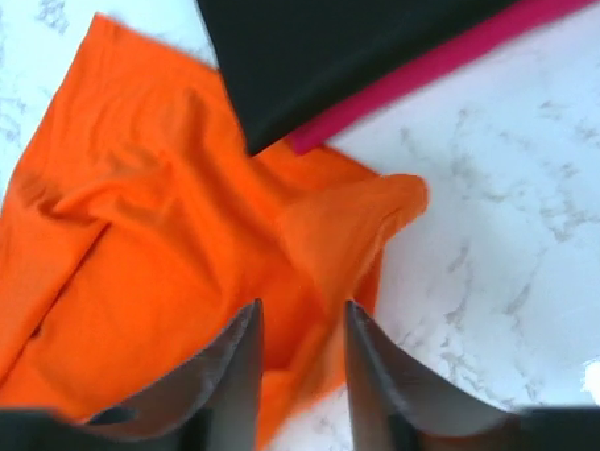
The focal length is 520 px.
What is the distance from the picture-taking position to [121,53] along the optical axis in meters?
0.38

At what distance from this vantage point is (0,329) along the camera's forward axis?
35.7cm

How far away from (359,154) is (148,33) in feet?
0.65

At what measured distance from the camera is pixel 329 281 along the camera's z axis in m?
0.24

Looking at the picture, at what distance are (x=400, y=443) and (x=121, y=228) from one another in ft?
1.01

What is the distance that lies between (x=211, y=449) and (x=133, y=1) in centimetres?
39.5

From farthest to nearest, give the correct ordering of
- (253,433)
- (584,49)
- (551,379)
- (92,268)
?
1. (92,268)
2. (584,49)
3. (551,379)
4. (253,433)

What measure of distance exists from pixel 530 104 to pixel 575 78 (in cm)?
2.3

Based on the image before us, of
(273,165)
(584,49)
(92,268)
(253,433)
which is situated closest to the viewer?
(253,433)

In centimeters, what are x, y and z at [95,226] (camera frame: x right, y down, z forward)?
(-13.6, 0.1, 34.4)

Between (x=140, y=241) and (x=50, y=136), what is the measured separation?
0.434 feet

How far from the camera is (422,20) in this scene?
23.0 cm

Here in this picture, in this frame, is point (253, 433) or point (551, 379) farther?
point (551, 379)

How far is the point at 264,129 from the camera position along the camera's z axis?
0.25 meters

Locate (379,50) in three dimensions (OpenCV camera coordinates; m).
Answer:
(0.036, -0.079, 0.235)

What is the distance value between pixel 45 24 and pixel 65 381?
0.961 ft

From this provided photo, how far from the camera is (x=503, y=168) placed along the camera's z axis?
25.1cm

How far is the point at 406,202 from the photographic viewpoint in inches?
9.44

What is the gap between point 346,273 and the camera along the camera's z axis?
0.795ft

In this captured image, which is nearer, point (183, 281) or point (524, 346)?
point (524, 346)

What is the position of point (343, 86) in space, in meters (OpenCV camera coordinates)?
(0.020, -0.065, 0.242)

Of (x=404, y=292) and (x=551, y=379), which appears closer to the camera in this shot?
(x=551, y=379)

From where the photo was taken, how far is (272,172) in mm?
302
